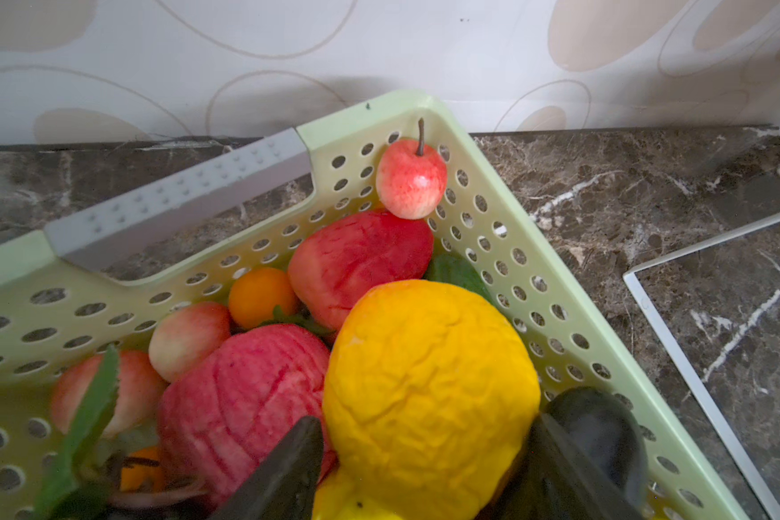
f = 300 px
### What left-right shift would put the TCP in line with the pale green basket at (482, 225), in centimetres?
right 3.1

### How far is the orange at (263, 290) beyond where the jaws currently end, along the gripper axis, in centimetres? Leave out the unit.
6.7

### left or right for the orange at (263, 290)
left

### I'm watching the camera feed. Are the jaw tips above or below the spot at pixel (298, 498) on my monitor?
above

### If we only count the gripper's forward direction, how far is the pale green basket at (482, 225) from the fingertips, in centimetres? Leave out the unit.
8.0

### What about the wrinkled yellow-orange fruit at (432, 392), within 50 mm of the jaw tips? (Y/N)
Y

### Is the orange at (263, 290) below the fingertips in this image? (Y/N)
N

